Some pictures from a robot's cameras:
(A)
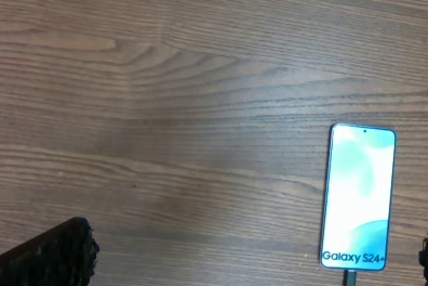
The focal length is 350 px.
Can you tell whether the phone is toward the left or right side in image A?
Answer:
right
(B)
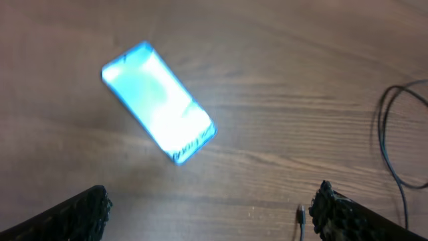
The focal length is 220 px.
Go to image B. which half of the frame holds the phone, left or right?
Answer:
left
